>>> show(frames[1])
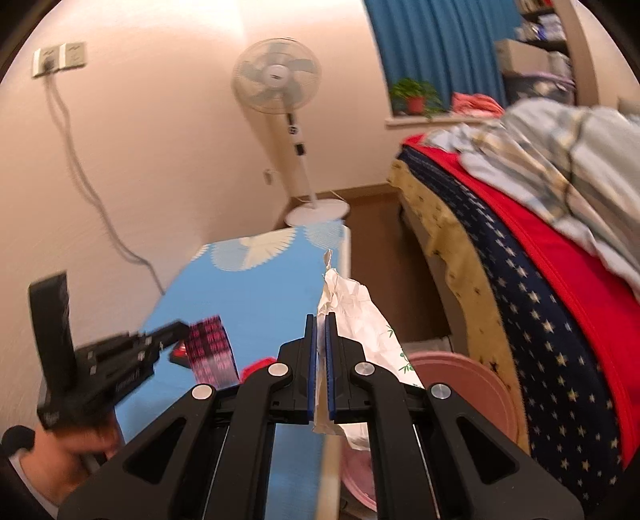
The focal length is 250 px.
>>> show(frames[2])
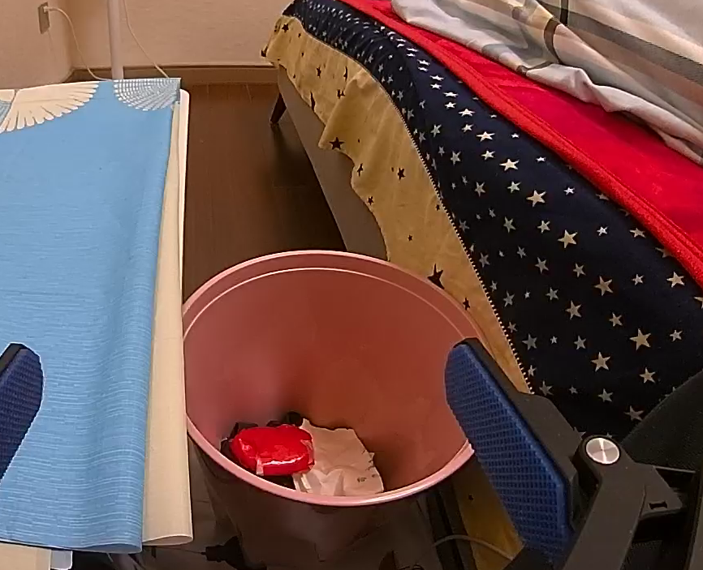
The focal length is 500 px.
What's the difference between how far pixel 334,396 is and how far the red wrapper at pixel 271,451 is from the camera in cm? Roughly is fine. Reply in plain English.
It's 8 cm farther away.

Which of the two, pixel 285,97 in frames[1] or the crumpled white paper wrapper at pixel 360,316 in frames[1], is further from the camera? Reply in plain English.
Probably pixel 285,97 in frames[1].

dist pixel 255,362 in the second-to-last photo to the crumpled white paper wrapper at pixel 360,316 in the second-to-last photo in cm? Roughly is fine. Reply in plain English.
Approximately 27 cm.

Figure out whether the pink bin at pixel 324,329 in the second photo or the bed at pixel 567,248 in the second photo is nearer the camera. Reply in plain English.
The bed is nearer.

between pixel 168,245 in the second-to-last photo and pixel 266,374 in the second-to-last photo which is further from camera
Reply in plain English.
It would be pixel 168,245 in the second-to-last photo.

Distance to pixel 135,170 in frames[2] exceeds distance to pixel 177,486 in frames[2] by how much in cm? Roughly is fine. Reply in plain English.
Pixel 135,170 in frames[2] sits 23 cm further back.

